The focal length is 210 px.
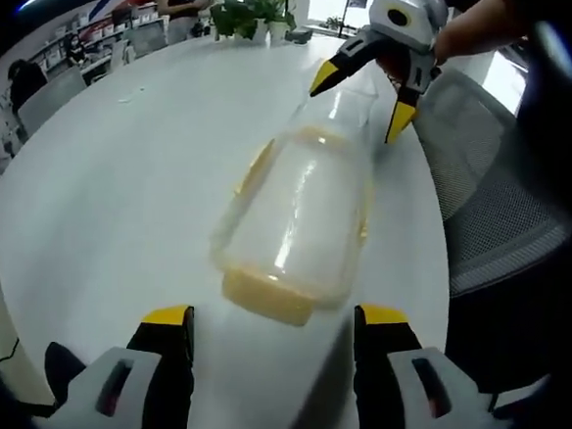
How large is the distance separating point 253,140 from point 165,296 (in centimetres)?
18.7

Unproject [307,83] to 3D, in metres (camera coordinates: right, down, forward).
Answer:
(0.044, -0.267, 0.365)

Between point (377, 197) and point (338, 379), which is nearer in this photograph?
point (338, 379)

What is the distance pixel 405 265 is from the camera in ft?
0.52

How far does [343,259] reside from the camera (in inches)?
6.18

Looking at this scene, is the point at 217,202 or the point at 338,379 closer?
the point at 338,379

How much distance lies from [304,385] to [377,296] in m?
0.09

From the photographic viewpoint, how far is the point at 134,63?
57.9 centimetres

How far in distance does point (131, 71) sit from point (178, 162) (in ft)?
2.35

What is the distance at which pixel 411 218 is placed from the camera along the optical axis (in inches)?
7.42

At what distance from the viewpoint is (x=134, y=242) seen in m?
0.14

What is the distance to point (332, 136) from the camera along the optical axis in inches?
9.92

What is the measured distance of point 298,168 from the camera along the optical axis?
0.21 meters

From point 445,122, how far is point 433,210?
0.23 metres

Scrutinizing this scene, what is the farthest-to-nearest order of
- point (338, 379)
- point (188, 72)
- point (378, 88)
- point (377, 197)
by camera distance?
point (378, 88)
point (188, 72)
point (377, 197)
point (338, 379)

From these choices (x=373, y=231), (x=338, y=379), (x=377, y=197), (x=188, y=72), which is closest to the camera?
(x=338, y=379)

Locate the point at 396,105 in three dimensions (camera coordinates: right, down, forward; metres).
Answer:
(0.116, -0.113, 0.173)

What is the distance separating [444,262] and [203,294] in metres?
0.22

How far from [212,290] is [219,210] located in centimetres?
6.9

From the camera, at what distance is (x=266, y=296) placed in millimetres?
136

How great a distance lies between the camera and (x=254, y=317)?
0.13m

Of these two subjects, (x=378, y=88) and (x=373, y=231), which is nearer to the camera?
(x=373, y=231)

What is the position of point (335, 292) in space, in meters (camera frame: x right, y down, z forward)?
(0.036, 0.057, 0.141)
